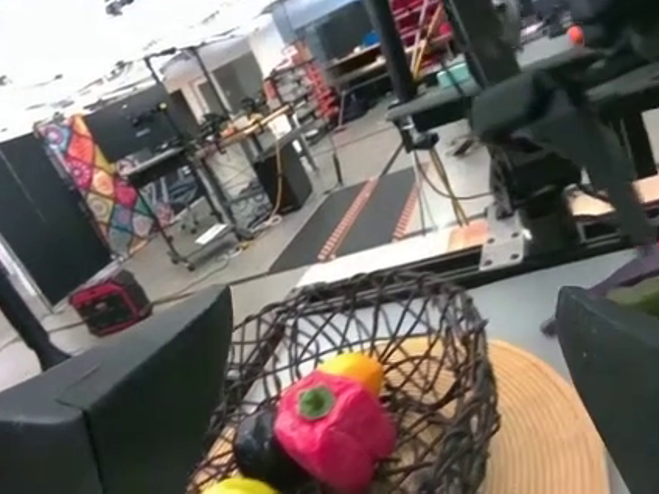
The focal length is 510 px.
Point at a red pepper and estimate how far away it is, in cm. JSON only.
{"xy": [334, 429], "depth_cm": 34.3}
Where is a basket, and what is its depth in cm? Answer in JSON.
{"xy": [434, 384], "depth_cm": 44.3}
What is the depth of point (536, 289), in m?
0.52
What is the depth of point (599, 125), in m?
0.24
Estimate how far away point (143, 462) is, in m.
0.07
